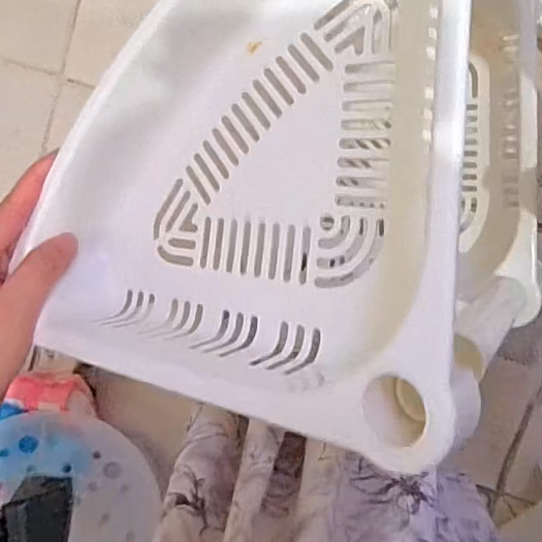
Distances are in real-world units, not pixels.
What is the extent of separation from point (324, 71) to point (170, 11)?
8.9 cm

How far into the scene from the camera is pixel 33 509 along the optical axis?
0.366 m

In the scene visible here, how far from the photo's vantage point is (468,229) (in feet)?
1.568

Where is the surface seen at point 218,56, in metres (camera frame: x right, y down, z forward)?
(-0.030, -0.126, 0.320)

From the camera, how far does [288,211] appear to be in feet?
1.021

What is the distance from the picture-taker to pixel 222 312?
338 millimetres

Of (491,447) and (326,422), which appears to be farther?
(491,447)

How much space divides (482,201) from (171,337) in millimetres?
283

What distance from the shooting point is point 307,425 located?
24.3 cm

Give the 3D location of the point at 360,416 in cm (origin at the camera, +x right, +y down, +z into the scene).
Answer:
(3.5, 5.1, 23.2)

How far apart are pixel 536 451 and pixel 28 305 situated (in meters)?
0.587

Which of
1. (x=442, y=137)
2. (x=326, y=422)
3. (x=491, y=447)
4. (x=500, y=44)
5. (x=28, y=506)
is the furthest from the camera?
(x=491, y=447)

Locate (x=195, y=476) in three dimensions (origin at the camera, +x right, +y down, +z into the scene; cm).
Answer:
(-3.7, 9.9, 33.2)

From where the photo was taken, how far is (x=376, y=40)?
275 millimetres

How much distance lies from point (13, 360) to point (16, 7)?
1.443 ft

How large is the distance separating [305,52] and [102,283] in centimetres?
19.8

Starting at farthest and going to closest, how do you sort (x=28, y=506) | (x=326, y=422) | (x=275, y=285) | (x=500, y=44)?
(x=500, y=44), (x=28, y=506), (x=275, y=285), (x=326, y=422)

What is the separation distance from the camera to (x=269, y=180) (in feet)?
1.045

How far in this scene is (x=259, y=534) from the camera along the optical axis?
30.3cm

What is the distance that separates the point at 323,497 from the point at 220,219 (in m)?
0.150

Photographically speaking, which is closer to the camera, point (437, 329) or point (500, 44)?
point (437, 329)

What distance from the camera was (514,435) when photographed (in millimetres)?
694
